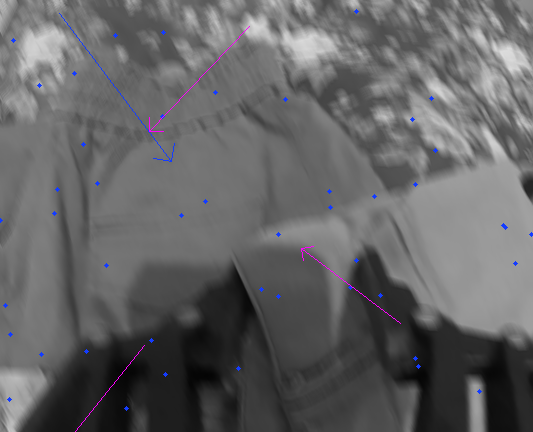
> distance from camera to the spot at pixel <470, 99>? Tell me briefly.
About 21.0cm.
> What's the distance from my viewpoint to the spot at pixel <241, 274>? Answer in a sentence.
The spot at pixel <241, 274> sits about 10.4cm away.
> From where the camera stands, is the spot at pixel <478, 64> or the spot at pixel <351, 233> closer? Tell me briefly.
The spot at pixel <351, 233>, by the look of it.
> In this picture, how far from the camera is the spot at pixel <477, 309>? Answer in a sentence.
It's roughly 10.7cm from the lens.
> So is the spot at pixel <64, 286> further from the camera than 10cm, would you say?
yep
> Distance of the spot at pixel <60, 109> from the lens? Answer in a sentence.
The camera is 17.2cm from the spot at pixel <60, 109>.
